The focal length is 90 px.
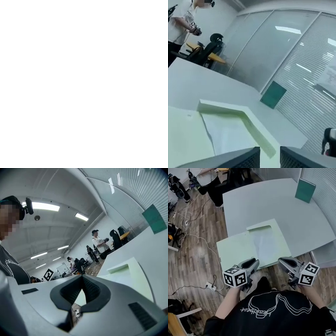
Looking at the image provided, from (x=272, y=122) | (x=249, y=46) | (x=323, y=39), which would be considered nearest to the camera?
(x=272, y=122)

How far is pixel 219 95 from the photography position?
1.867 feet

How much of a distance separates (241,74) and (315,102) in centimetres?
142.3

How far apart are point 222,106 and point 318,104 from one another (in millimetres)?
878

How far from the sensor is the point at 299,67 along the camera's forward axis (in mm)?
993

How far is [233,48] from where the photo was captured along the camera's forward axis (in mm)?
2550

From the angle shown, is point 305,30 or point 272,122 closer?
point 272,122

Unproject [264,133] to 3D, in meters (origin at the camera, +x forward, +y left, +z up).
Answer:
(0.299, -0.041, -0.188)

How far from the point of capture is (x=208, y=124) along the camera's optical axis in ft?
0.945

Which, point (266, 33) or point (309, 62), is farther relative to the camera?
point (266, 33)

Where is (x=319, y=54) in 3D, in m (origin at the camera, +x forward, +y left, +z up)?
(0.871, -0.784, 0.415)

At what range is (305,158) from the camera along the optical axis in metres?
0.052

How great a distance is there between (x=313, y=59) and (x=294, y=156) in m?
1.159

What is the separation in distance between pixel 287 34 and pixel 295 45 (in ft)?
1.067

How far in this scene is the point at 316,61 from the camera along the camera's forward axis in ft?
2.868

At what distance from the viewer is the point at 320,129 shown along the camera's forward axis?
0.600 m

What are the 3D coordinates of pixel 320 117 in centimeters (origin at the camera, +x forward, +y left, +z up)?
(64.9, -67.1, -31.0)

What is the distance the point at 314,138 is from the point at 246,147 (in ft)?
2.583

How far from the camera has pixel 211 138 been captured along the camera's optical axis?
240mm

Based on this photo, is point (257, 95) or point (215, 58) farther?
point (215, 58)

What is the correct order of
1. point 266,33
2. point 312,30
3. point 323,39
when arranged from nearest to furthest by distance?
point 323,39 < point 312,30 < point 266,33

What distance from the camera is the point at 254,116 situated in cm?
39.9

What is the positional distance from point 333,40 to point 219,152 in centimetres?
147.2
